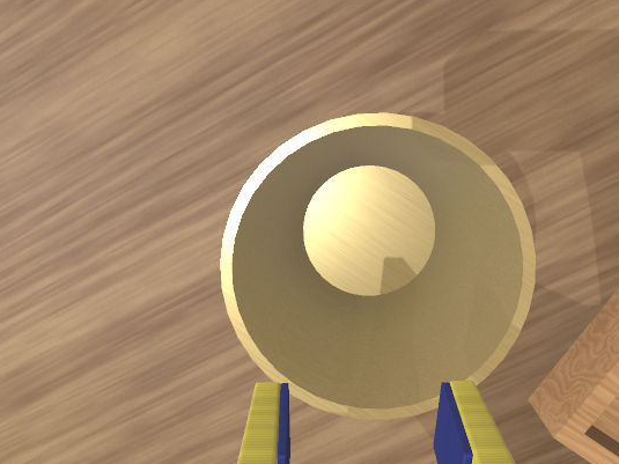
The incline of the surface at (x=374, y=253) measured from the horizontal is 0°.
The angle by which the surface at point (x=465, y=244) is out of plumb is 9°.
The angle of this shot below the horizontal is 81°.
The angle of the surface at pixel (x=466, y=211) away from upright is 9°.
